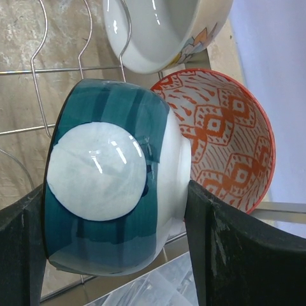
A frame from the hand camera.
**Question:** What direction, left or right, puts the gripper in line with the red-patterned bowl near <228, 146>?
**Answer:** Right

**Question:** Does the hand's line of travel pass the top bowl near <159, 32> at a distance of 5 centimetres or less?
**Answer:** Yes

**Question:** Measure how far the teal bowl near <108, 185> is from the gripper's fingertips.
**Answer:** About 3.9 centimetres

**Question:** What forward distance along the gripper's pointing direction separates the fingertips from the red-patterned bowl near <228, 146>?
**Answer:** About 7.1 centimetres

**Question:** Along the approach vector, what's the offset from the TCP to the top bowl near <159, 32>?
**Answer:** About 14.1 centimetres

